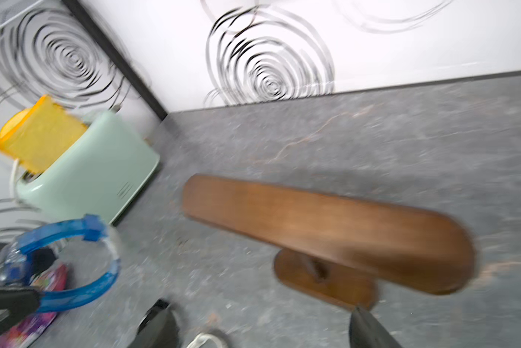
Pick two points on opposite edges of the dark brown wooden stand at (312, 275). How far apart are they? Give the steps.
Actual span ≈ 12.4 cm
Edge pixels: (274, 262), (377, 298)
Apparent span = √((377 − 274)² + (298 − 262)²) = 109 px
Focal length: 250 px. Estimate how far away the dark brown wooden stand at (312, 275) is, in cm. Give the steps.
Distance = focal length × actual span / apparent span = 250 × 12.4 / 109 = 28.4 cm
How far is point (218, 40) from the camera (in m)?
0.573
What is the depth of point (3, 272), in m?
0.163
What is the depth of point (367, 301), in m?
0.262
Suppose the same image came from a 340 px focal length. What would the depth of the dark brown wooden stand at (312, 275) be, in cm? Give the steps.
Distance = focal length × actual span / apparent span = 340 × 12.4 / 109 = 38.7 cm
